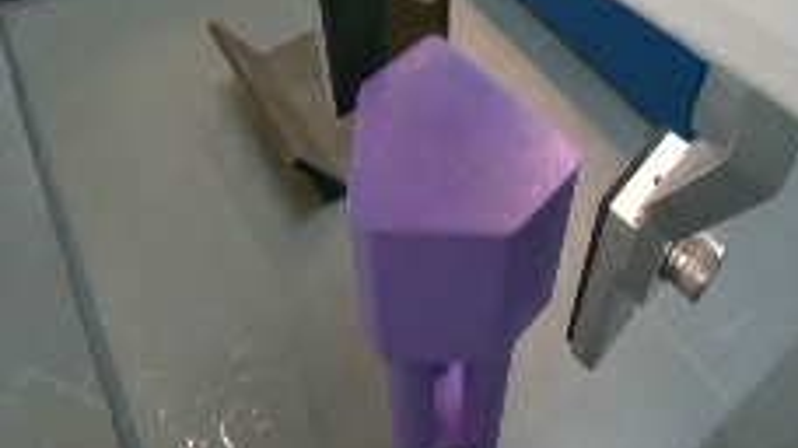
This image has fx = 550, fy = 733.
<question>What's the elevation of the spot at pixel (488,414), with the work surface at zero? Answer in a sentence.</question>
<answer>The spot at pixel (488,414) is 6.7 cm above the work surface.</answer>
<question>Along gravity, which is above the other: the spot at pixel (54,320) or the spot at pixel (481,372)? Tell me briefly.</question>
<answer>The one that's higher is the spot at pixel (481,372).</answer>
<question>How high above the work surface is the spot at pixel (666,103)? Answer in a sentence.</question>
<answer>The spot at pixel (666,103) is 1.7 cm above the work surface.</answer>
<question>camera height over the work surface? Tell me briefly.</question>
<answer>The camera is 23.9 cm above the work surface.</answer>
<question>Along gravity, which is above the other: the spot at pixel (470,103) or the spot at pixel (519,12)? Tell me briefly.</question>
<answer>The one that's higher is the spot at pixel (470,103).</answer>
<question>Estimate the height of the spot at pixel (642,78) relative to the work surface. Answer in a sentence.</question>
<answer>Measured up from the work surface, the spot at pixel (642,78) is at 1.8 cm.</answer>
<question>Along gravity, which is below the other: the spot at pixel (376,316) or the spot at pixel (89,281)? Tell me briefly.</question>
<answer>The one that's lower is the spot at pixel (89,281).</answer>
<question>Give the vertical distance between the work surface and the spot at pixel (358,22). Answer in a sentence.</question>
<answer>The spot at pixel (358,22) is 15.4 cm above the work surface.</answer>
